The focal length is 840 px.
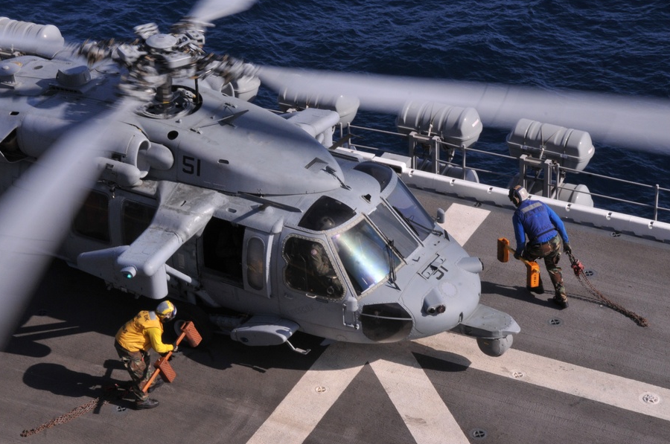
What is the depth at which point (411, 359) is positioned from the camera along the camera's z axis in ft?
53.1

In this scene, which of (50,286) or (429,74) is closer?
(50,286)

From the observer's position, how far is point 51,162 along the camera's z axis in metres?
14.7

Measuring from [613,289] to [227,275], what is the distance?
818cm

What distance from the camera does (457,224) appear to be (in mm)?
20179

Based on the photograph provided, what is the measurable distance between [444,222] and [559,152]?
13.5 feet

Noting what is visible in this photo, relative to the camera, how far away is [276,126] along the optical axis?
633 inches

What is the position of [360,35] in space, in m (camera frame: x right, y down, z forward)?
(1.20, -8.71, 39.25)

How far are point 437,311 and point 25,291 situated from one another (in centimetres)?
900

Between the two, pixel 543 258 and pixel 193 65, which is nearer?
pixel 193 65

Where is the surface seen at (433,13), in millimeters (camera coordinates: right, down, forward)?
(4756, -10051, 40673)

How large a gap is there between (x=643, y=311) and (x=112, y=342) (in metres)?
10.7

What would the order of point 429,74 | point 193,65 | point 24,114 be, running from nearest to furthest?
point 193,65 → point 24,114 → point 429,74

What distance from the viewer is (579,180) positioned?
1129 inches

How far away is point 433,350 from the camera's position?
16404 mm

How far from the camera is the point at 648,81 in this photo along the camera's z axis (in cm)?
3498

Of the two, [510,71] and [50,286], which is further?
[510,71]

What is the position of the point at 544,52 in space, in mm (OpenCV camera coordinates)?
(9335, -7563, 37681)

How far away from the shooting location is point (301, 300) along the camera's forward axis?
15140mm

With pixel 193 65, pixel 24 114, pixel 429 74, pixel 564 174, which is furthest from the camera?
pixel 429 74

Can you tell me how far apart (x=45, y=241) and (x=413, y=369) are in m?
8.10

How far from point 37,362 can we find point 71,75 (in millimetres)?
5678

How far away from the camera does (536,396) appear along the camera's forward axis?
50.1ft
